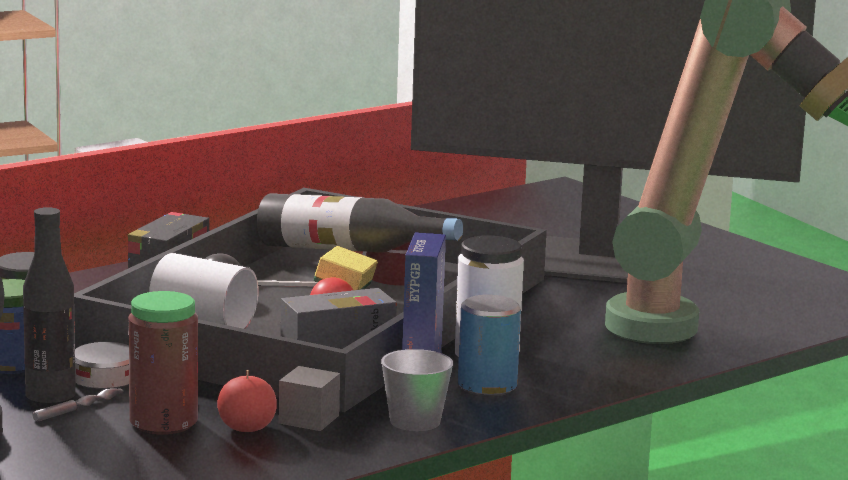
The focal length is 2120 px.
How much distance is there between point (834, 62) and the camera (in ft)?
8.804

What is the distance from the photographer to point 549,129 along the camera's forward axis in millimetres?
3098

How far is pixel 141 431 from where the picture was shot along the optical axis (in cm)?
247.3

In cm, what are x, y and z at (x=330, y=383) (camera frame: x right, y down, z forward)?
(-11.0, 16.9, 250.0)

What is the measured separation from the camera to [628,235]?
2.795 meters

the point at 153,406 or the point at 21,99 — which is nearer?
the point at 153,406

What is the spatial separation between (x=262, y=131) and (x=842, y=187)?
331.7 cm

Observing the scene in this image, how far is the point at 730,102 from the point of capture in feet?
9.002

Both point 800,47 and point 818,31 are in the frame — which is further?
point 818,31

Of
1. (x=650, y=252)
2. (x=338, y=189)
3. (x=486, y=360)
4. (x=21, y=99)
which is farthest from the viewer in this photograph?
(x=21, y=99)

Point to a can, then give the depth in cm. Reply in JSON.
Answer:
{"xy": [489, 345], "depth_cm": 259.2}

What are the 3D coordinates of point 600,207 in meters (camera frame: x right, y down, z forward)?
(0.260, -0.048, 3.127)

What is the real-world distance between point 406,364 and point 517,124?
664 millimetres

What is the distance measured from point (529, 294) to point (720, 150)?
1.150ft

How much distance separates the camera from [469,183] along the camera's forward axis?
11.887 feet

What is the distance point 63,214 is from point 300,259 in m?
0.356

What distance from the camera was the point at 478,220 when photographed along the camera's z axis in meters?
3.077

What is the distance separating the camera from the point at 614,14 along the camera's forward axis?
3.031m

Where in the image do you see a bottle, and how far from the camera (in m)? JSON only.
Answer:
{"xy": [49, 316], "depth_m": 2.516}
